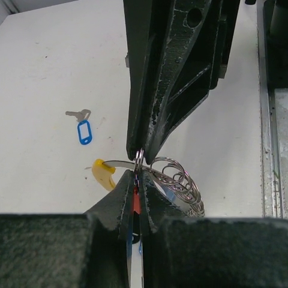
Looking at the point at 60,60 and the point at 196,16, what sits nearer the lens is the point at 196,16.
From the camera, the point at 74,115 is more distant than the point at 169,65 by 29.1cm.
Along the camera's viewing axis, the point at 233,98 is 34.4cm out.
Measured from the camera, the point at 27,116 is 44.8cm away.
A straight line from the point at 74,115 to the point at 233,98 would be 26.4cm long.
